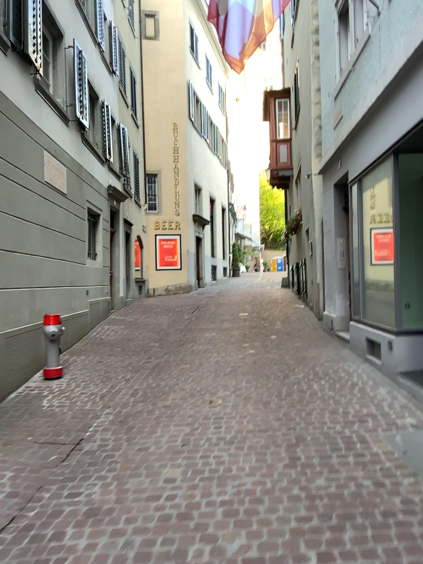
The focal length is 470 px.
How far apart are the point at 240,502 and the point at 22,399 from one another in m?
2.97

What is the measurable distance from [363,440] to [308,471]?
0.63 meters

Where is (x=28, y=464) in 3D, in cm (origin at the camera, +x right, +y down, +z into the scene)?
(-129, 135, 331)

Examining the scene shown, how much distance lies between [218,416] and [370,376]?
1.88 meters

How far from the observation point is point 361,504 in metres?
2.46

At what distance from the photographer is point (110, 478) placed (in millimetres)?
3031

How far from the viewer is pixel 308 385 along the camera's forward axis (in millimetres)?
4688

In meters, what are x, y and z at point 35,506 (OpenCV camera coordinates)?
(-1.05, 1.38, 2.77)

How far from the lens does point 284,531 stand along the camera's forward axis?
2.29 m

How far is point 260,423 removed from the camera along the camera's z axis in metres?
3.76

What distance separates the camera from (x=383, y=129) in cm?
487

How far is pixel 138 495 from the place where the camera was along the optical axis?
278 cm

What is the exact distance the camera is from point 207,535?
2318 mm

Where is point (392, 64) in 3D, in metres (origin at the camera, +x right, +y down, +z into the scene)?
(1.61, -1.88, 4.13)

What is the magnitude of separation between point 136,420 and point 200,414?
1.83ft

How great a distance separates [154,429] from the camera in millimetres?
3803
